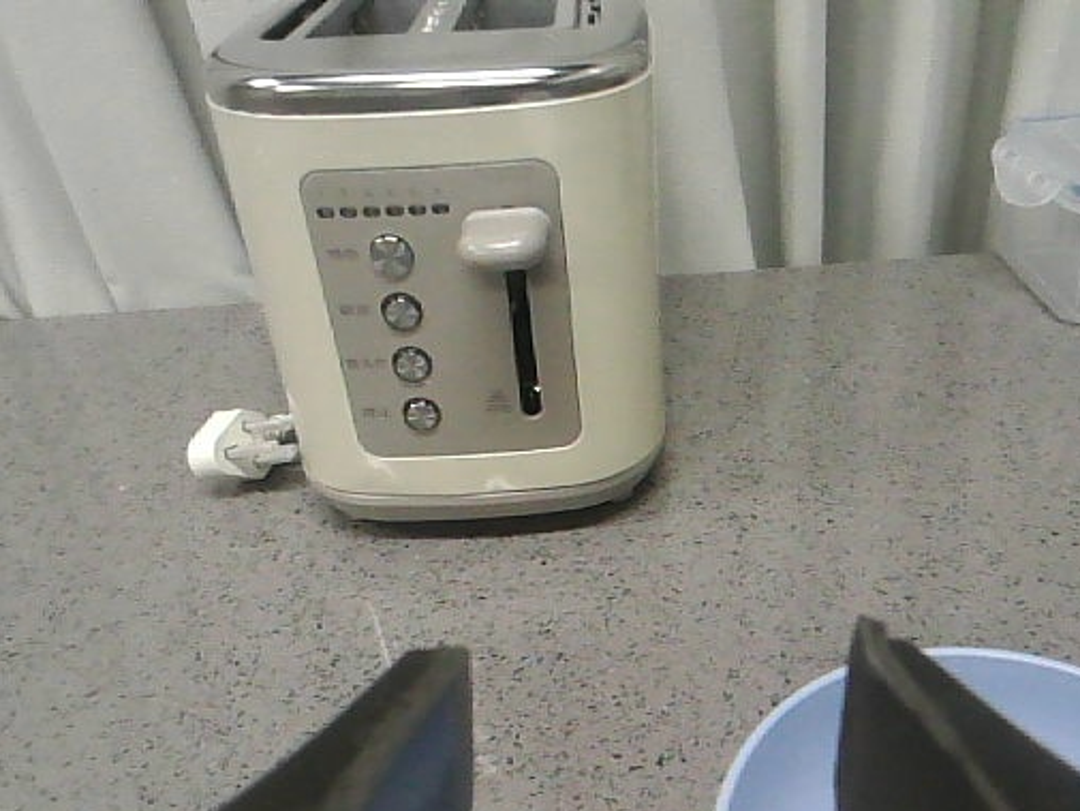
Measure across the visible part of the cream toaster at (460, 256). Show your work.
True size ≈ 13.9 cm
Opposite edges: (253, 264), (655, 249)
Size in pixels = √((655 - 253)² + (264 - 249)²) = 402 px
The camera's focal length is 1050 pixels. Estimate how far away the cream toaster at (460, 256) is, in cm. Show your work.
Distance from the camera = focal length · true size / size in pixels = 1050 · 13.9 / 402 = 36.3 cm
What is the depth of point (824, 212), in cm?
63.4
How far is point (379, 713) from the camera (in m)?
0.097
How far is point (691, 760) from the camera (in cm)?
32.7
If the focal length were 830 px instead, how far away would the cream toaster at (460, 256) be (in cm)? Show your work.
Distance from the camera = focal length · true size / size in pixels = 830 · 13.9 / 402 = 28.7 cm
